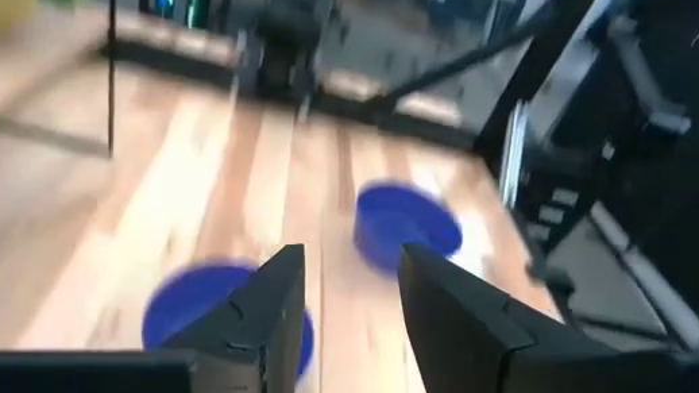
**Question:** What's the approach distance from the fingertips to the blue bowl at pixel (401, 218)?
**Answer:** 39.6 cm.

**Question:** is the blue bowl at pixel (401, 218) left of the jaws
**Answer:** No.

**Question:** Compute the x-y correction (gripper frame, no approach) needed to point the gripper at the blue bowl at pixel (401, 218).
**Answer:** 9.3 cm right, 16.0 cm down.

